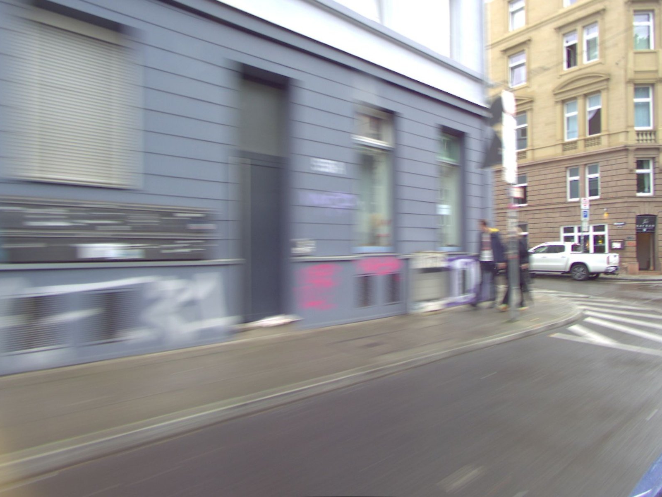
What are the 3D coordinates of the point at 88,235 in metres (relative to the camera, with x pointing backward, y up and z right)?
(-4.74, 0.14, -2.71)

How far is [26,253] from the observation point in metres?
4.43

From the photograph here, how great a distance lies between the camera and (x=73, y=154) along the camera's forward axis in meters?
4.99

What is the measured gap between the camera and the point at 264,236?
6526 millimetres

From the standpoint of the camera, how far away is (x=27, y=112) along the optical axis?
4.72m

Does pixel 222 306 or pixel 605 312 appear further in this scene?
pixel 605 312

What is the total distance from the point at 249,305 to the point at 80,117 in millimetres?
3201

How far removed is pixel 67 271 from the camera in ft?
15.5

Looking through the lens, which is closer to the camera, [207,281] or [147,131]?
[147,131]

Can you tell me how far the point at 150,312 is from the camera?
5225mm

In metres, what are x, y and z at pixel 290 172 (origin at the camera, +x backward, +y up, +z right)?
(-6.75, 1.20, -0.66)

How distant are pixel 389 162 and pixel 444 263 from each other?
2467 millimetres

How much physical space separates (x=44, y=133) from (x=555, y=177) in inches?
998

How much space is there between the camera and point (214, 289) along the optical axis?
18.8ft

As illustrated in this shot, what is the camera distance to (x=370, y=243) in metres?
8.14

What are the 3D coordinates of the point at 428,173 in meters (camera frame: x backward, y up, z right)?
(-8.53, 1.52, 2.05)

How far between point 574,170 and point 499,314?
19.4 metres

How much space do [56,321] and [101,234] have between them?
1.01 metres

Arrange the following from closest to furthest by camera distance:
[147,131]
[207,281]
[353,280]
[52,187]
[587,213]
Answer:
[52,187] < [147,131] < [207,281] < [353,280] < [587,213]

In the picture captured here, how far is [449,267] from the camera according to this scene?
896 centimetres

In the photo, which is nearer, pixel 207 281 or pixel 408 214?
pixel 207 281

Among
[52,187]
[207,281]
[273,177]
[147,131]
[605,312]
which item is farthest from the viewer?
[605,312]

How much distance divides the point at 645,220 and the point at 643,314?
50.8 ft
